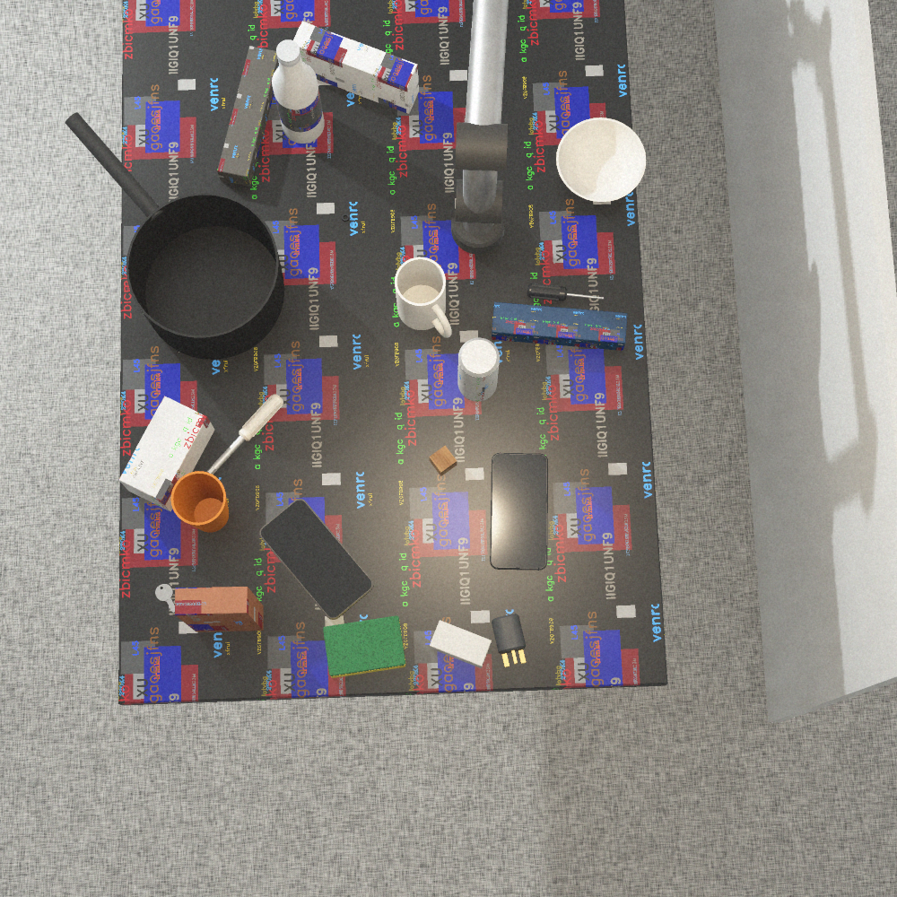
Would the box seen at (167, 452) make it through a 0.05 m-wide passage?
nope
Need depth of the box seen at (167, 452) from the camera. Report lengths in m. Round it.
2.2 m
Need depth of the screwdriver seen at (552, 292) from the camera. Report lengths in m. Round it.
2.4 m
